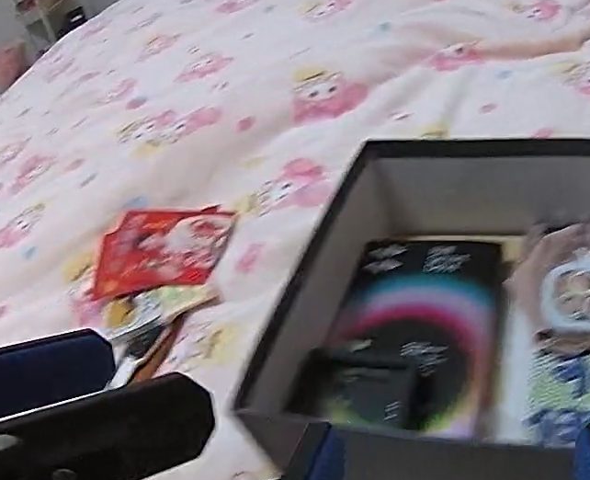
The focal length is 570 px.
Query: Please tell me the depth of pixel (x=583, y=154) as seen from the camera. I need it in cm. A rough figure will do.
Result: 35 cm from the camera.
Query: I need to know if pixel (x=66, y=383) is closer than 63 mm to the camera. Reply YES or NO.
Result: NO
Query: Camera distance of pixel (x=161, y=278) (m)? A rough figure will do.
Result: About 0.52 m.
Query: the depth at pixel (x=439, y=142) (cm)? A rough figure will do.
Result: 39 cm.
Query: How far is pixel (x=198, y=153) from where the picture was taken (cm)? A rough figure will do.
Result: I'd say 62 cm.
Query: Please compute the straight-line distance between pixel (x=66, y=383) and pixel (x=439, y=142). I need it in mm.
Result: It's about 312 mm.
